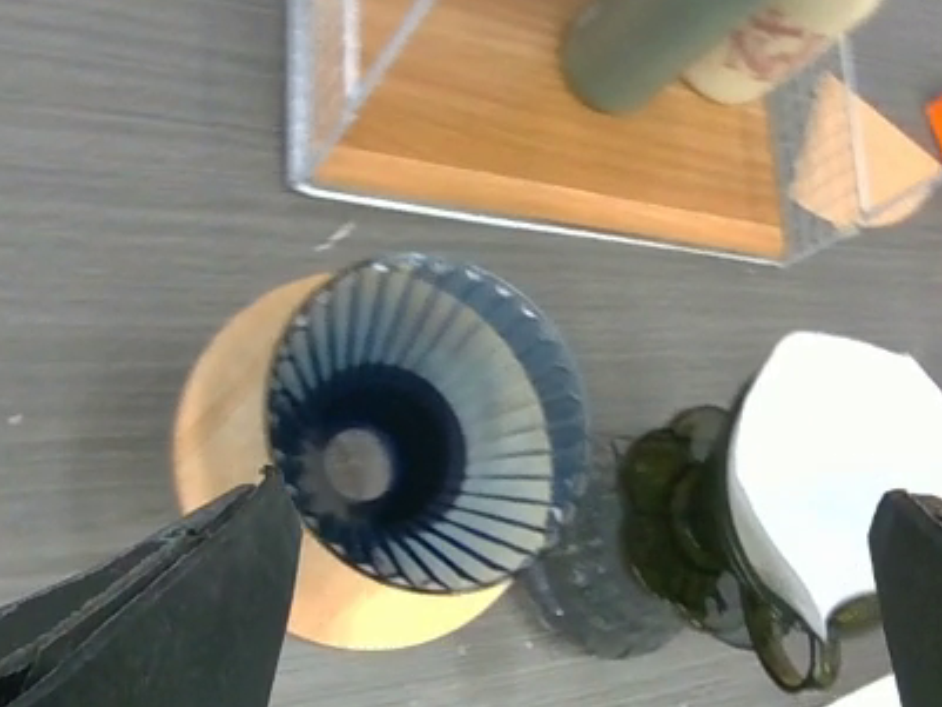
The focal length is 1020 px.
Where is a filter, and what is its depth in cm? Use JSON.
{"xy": [426, 426], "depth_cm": 33.1}
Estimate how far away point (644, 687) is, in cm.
51.2
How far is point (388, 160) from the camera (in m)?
0.494
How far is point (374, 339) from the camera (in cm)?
30.4
